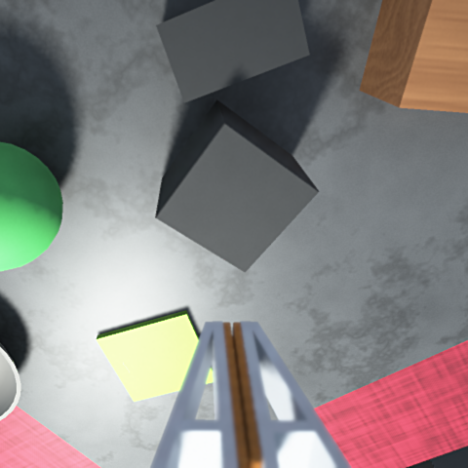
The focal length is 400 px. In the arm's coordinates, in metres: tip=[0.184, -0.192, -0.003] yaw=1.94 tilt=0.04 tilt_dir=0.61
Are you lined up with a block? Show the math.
Block: pixel (231, 42)
Spot straight below the gripper: (211, 192)
Offset right in the picture ≈ 0.008 m
Offset up in the picture ≈ 0.061 m
Picture right, in the arm's axes = (cos(yaw), sin(yaw)) = (cos(1.94), sin(1.94)) = (-0.361, 0.933)
Picture up, in the arm's axes = (-sin(yaw), cos(yaw)) = (-0.933, -0.361)
Move = offset right × picture right + offset up × picture up = 0.008 × (-0.361, 0.933) + 0.061 × (-0.933, -0.361) = (-0.060, -0.015) m
Target = tip + move = (0.184, -0.192) + (-0.060, -0.015) = (0.124, -0.207) m
Length of the move = √((-0.060)² + (-0.015)²) = 0.062 m
Lined up (within 0.02 m)? 0.062 ≥ 0.02, so no
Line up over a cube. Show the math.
Cube: pixel (232, 188)
Spot straight below the gripper: (211, 192)
Offset right in the picture ≈ 0.009 m
Offset up in the picture ≈ 0.002 m
Picture right, in the arm's axes = (cos(yaw), sin(yaw)) = (cos(1.94), sin(1.94)) = (-0.361, 0.933)
Picture up, in the arm's axes = (-sin(yaw), cos(yaw)) = (-0.933, -0.361)
Move = offset right × picture right + offset up × picture up = 0.009 × (-0.361, 0.933) + 0.002 × (-0.933, -0.361) = (-0.005, 0.008) m
Target = tip + move = (0.184, -0.192) + (-0.005, 0.008) = (0.179, -0.184) m
Length of the move = √((-0.005)² + 0.008²) = 0.009 m
Lined up before moving (within 0.02 m)? 0.009 < 0.02, so yes
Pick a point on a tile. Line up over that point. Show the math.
Tile: pixel (152, 354)
Spot straight below the gripper: (211, 192)
Offset right in the picture ≈ -0.038 m
Offset up in the picture ≈ -0.149 m
Picture right, in the arm's axes = (cos(yaw), sin(yaw)) = (cos(1.94), sin(1.94)) = (-0.361, 0.933)
Picture up, in the arm's axes = (-sin(yaw), cos(yaw)) = (-0.933, -0.361)
Move = offset right × picture right + offset up × picture up = -0.038 × (-0.361, 0.933) + (-0.149) × (-0.933, -0.361) = (0.153, 0.018) m
Target = tip + move = (0.184, -0.192) + (0.153, 0.018) = (0.337, -0.174) m
Length of the move = √(0.153² + 0.018²) = 0.154 m
Lined up before moving (within 0.02 m)? 0.154 ≥ 0.02, so no
